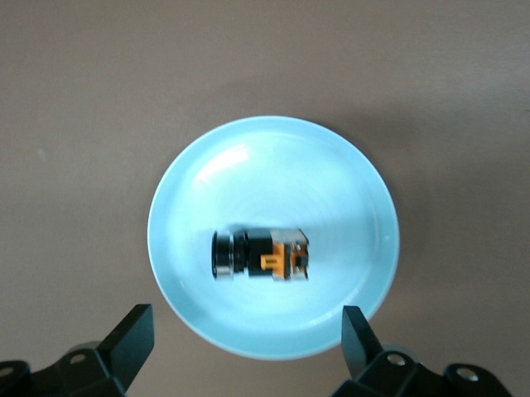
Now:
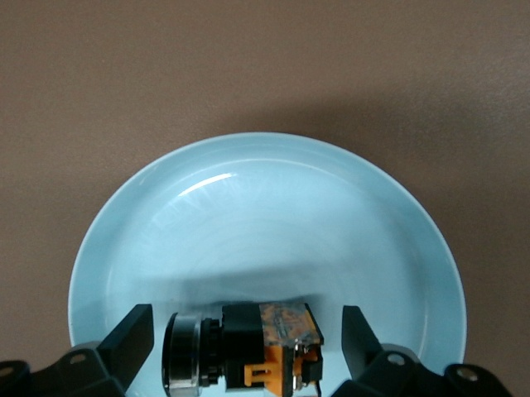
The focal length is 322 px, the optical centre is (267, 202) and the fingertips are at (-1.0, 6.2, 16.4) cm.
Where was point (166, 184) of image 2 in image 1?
[209, 151]
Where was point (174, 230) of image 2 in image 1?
[214, 182]
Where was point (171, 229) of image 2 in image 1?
[212, 181]
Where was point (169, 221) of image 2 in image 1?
[211, 176]
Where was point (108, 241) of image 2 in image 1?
[171, 191]
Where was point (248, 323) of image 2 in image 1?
[263, 234]
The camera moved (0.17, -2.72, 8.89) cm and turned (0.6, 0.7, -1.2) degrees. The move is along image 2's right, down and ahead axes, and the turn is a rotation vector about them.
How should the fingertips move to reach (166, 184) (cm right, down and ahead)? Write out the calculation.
Match in image 1: (209, 151)
Lens distortion: small
Without the rotation = (209, 151) rotated by (-0.6, -0.7, 1.2) degrees = (206, 153)
Disparity in x = 206 − 166 = 40 px
Pixels from centre = 206 − 267 = -61 px
Depth = (focal length × move right − pixels from centre × move ahead) ÷ disparity = (322 × 0.17 − (-61) × 8.89) ÷ 40 = (54.74 − (-542.29)) ÷ 40 = 597.03 ÷ 40 = 14.9 cm
Right of the camera = (x − centre x) × depth ÷ focal length = (166 − 267) × 14.9 ÷ 322 = -4.7 cm
Down from the camera = (y − centre y) × depth ÷ focal length = (184 − 202) × 14.9 ÷ 322 = -0.8 cm
From the fingertips = (right, down, depth) − fingertips = (-4.7, -0.8, 14.9) − (-1.0, 6.2, 16.4) = (-3.7, -7.0, -1.5) cm
Is that point where the fingertips would close? no
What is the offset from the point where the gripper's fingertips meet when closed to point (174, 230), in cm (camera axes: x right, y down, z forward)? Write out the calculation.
Match in image 1: (214, 182)
Lens distortion: small
Without the rotation = (214, 182) rotated by (-0.6, -0.7, 1.2) degrees = (210, 184)
Disparity in y = 184 − 230 = -46 px
Pixels from centre = 184 − 202 = -18 px
Depth = (focal length × move down − pixels from centre × move ahead) ÷ disparity = (322 × (-2.72) − (-18) × 8.89) ÷ (-46) = (-875.84 − (-160.02)) ÷ (-46) = -715.82 ÷ (-46) = 15.6 cm
Right of the camera = (x − centre x) × depth ÷ focal length = (174 − 267) × 15.6 ÷ 322 = -4.5 cm
Down from the camera = (y − centre y) × depth ÷ focal length = (230 − 202) × 15.6 ÷ 322 = 1.4 cm
From the fingertips = (right, down, depth) − fingertips = (-4.5, 1.4, 15.6) − (-1.0, 6.2, 16.4) = (-3.5, -4.8, -0.8) cm
Is that point where the fingertips would close? no
